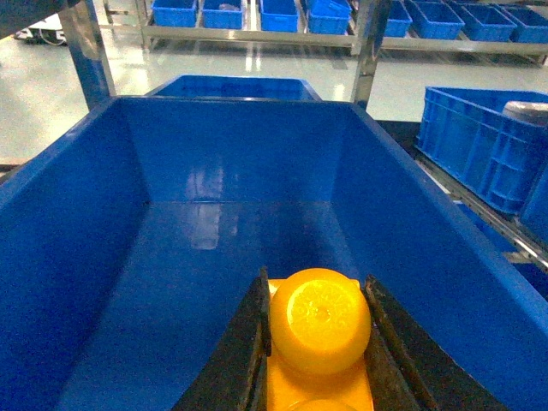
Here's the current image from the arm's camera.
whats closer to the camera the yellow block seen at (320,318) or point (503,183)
The yellow block seen at (320,318)
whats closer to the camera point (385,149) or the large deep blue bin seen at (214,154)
Point (385,149)
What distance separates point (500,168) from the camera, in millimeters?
628 mm
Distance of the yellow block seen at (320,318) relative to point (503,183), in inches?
26.5 in
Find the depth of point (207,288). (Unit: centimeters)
42.8 cm
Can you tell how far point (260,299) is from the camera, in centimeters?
8.2 cm
